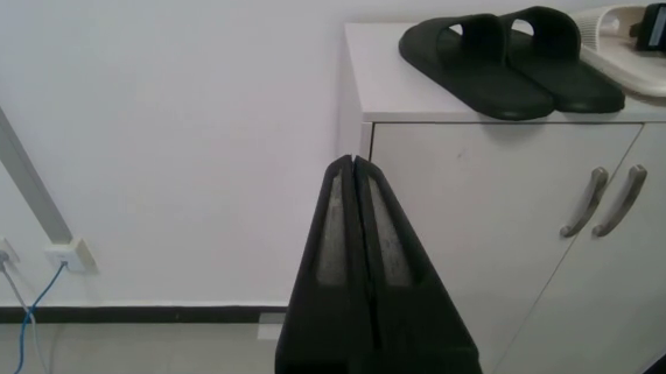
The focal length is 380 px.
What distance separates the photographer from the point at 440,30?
32.5cm

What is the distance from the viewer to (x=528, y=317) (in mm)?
484

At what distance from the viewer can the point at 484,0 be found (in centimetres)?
48.8

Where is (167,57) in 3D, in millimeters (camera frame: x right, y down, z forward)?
(-222, -173, 496)

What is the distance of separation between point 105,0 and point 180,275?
1.685ft

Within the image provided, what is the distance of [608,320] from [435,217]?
33.1 cm

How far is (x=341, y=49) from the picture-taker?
50.1 cm

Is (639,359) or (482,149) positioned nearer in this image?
(482,149)

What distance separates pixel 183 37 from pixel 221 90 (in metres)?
0.08

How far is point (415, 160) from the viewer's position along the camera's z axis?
0.31 metres

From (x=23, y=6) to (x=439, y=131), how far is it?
1.713 ft

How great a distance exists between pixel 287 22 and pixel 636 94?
37.7 centimetres

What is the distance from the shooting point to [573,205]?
360mm

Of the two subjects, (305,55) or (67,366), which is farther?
(67,366)

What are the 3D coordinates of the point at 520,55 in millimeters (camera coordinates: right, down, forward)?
(172, -122, 353)

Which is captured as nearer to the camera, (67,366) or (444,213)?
(444,213)

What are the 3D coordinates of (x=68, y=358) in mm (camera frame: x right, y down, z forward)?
(-566, 367, 786)

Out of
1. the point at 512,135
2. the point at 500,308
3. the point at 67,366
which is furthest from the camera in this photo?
the point at 67,366

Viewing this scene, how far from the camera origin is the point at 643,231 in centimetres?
39.0

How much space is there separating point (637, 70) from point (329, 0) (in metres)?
0.33

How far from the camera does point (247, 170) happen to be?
2.000 ft

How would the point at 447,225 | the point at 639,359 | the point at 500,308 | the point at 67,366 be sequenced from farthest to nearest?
1. the point at 67,366
2. the point at 639,359
3. the point at 500,308
4. the point at 447,225

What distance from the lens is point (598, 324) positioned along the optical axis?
1.646 feet
